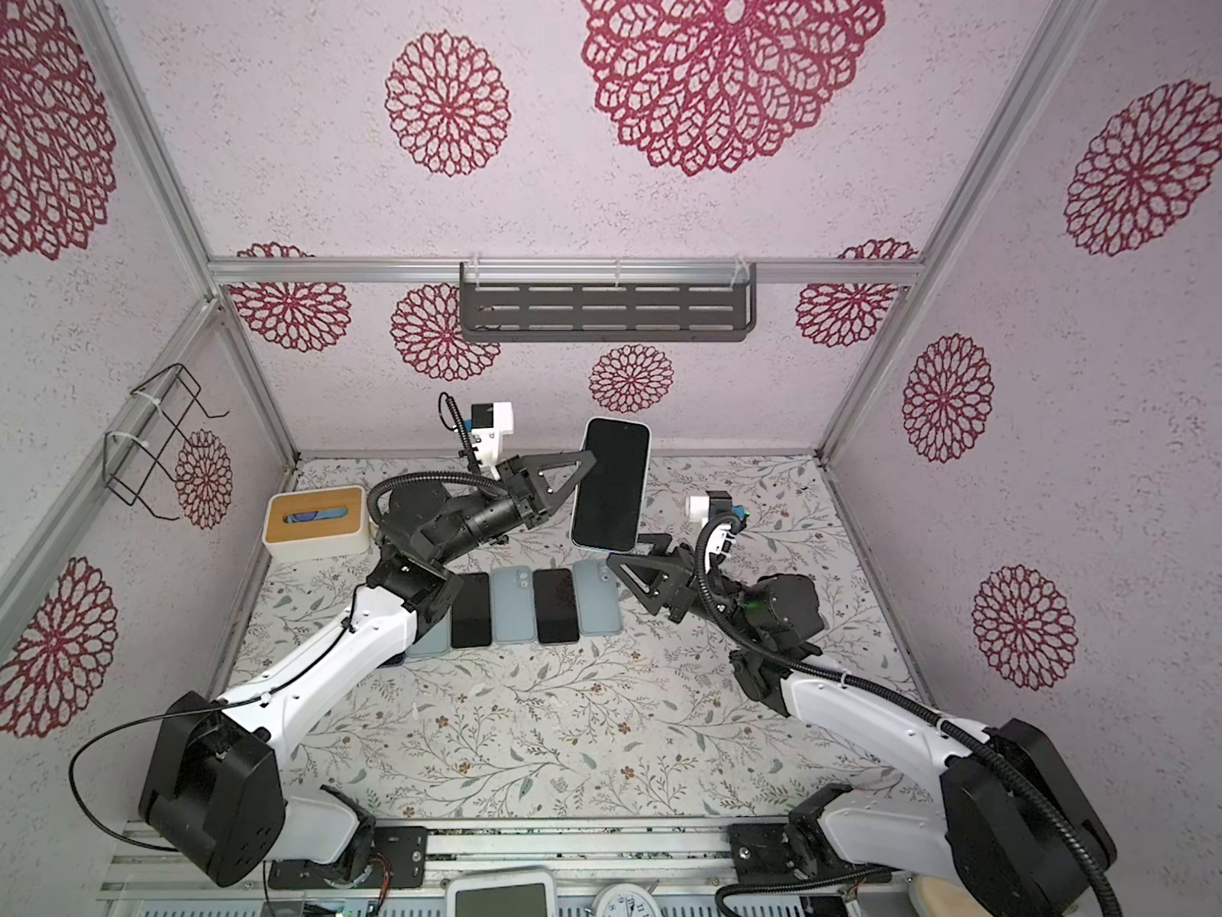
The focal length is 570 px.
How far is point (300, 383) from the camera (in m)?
1.127
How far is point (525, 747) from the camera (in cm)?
85.0
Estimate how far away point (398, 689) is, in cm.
90.8
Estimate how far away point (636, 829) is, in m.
0.792
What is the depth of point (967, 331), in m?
0.894
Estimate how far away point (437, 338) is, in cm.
105.9
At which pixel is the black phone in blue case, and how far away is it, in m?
(557, 616), 0.979 m
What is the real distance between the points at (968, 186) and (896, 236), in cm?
10.5
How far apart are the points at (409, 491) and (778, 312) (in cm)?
81.4
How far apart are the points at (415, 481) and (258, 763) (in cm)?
26.4
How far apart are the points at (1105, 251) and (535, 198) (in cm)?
72.3
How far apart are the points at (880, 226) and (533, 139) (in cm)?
57.0
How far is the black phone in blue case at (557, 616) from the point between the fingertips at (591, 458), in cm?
42.4
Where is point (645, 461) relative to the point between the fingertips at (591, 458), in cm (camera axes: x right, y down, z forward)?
5.9, 0.4, -0.4
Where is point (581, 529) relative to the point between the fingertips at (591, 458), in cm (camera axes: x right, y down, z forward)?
-1.2, 7.9, -1.0
